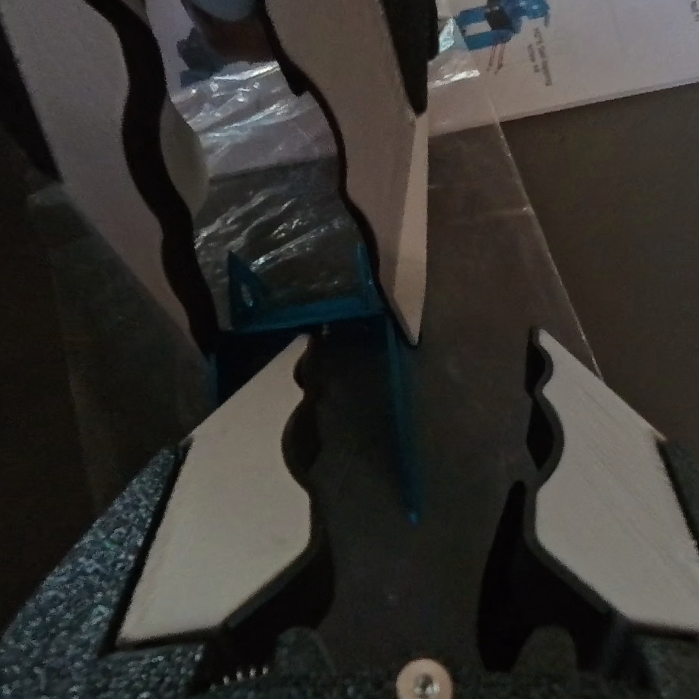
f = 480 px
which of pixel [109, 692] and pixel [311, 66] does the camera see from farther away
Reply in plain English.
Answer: For pixel [109, 692] versus pixel [311, 66], the deeper object is pixel [311, 66].
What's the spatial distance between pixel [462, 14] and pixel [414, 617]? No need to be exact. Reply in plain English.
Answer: Measured in 3D, the distance from pixel [462, 14] to pixel [414, 617] is 9 inches.
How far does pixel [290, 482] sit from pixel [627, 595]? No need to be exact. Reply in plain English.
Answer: distance from pixel [627, 595] to pixel [290, 482] is roughly 2 inches
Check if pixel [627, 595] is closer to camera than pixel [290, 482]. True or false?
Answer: true
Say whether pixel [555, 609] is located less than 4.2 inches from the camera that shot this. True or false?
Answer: true
